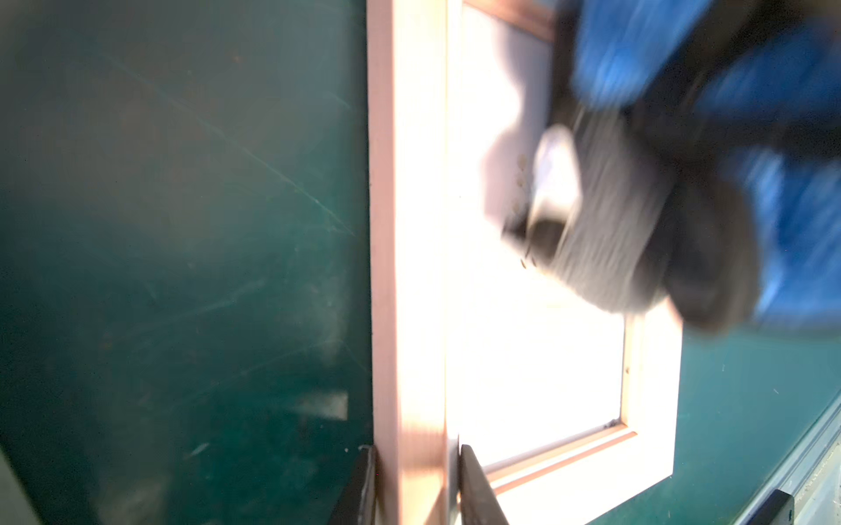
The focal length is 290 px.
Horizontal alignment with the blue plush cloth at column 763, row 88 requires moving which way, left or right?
right

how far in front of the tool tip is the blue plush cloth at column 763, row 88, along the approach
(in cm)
about 0.9 cm

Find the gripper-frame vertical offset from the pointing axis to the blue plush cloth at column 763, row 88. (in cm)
up by 9.2 cm

